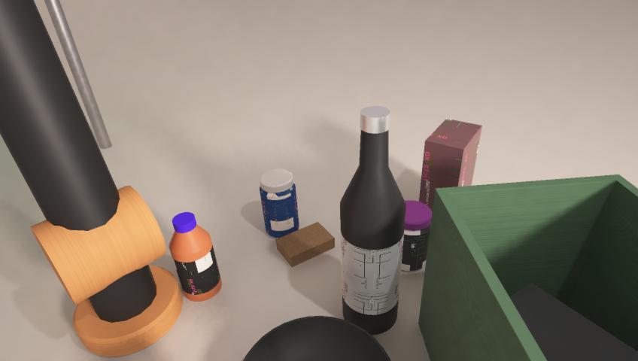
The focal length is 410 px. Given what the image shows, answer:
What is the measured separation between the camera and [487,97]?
3.974ft

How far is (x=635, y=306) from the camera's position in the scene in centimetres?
41.5

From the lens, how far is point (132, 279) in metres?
0.517

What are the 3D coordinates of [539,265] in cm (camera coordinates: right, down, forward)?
(26.7, 10.3, 49.0)

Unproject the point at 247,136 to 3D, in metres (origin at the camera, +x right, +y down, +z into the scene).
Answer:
(-0.189, -0.116, 1.066)

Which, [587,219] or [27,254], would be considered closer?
[587,219]

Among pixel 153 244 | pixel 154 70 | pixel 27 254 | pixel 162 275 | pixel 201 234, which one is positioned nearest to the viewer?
pixel 153 244

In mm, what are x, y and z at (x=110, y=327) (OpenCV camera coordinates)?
(-271, 191, 526)

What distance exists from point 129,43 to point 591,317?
2.178 m

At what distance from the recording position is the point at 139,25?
2.435m

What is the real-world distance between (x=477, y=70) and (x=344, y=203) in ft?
3.862

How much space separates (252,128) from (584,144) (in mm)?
818

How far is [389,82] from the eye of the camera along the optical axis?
136.5 cm

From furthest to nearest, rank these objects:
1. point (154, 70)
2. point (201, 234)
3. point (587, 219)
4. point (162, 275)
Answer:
point (154, 70), point (162, 275), point (201, 234), point (587, 219)

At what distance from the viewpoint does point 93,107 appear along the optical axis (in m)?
0.990

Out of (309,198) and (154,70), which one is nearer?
(309,198)

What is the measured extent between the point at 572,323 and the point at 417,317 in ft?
0.676

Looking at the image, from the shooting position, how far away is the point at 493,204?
435 mm

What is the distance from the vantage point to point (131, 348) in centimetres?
52.3

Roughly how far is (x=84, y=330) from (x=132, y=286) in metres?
0.086

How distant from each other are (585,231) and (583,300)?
0.313 feet

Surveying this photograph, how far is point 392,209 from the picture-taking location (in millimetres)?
440

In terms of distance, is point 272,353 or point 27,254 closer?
point 272,353
